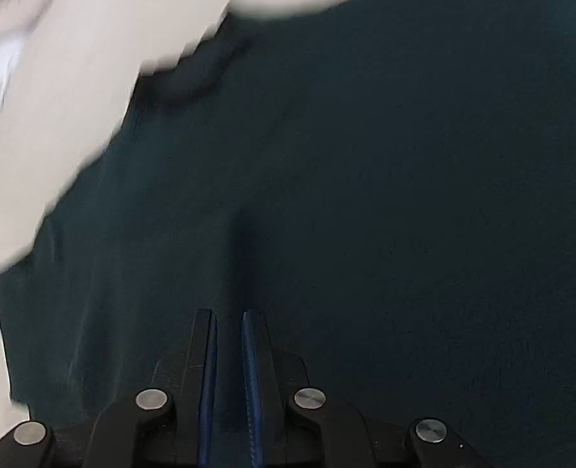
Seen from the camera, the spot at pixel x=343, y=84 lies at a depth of 151 mm.
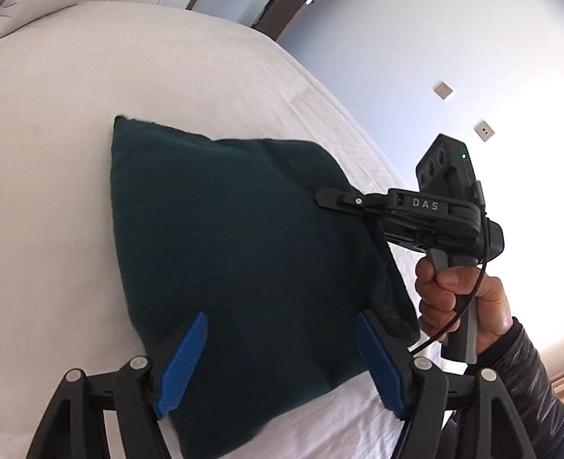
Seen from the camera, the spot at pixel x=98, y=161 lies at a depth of 188 mm.
